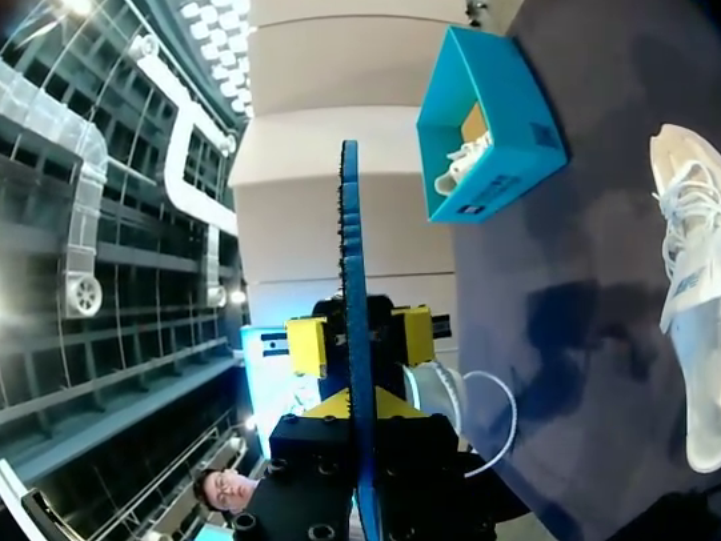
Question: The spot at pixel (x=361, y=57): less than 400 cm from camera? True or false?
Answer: True.

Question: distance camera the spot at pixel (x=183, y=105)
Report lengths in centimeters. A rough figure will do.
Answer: 464 cm.

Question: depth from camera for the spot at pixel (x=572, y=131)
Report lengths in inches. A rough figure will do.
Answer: 11 in.

